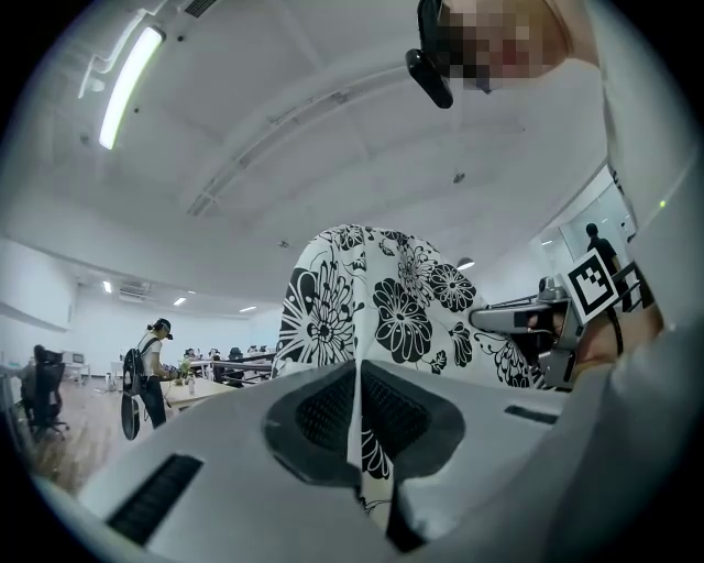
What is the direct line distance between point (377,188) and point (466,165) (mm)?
Around 1804 millimeters.

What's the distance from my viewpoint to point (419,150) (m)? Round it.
Its depth is about 2.16 meters.

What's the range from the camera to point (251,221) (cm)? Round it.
Point (251,221) sits about 310 centimeters away.

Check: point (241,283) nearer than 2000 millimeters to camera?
no

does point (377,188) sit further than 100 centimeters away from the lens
yes

